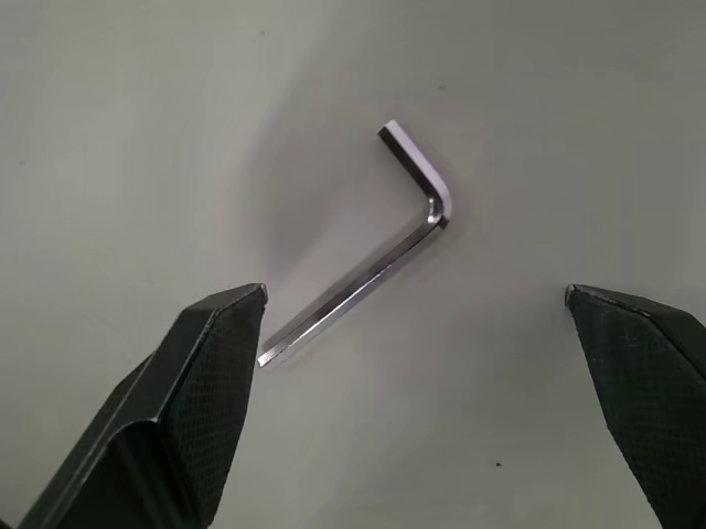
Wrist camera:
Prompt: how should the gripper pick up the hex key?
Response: pinch it across the long arm

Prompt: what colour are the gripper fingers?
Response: black

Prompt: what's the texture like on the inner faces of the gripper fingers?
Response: a fine grid-like texture

Prompt: In this picture, how far from the camera is pixel column 288, row 285?
Response: about 4.8 inches

Prompt: between the loose hex key @ column 377, row 273 and pixel column 673, row 476 which is further from camera
Response: the loose hex key @ column 377, row 273

Prompt: please estimate depth for pixel column 618, row 422
Response: about 3.2 inches

Prompt: Give me the direct distance from pixel column 288, row 285 to the loose hex key @ column 377, row 273.
Response: about 1.0 inches

